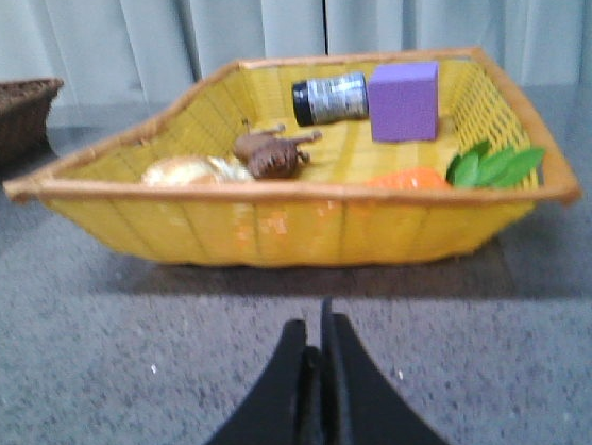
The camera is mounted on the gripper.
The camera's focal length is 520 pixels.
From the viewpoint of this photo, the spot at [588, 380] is 22.1 centimetres away.
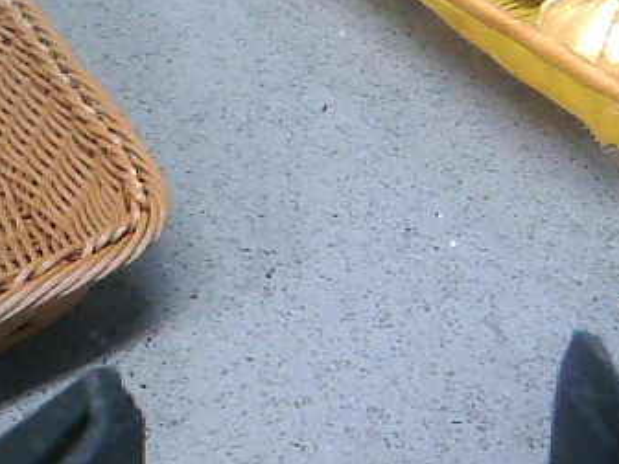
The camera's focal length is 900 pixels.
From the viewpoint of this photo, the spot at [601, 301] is 38.3 centimetres away.
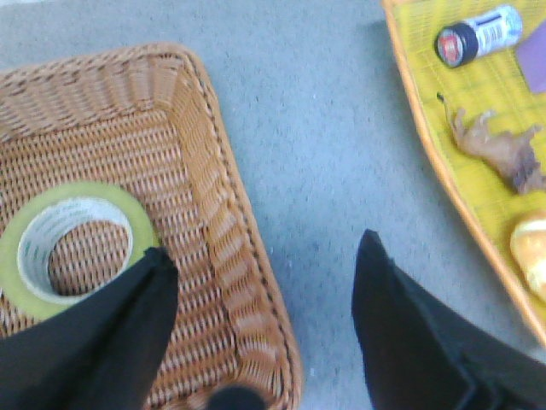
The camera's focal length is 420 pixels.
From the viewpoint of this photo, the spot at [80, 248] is 36.4 centimetres away.
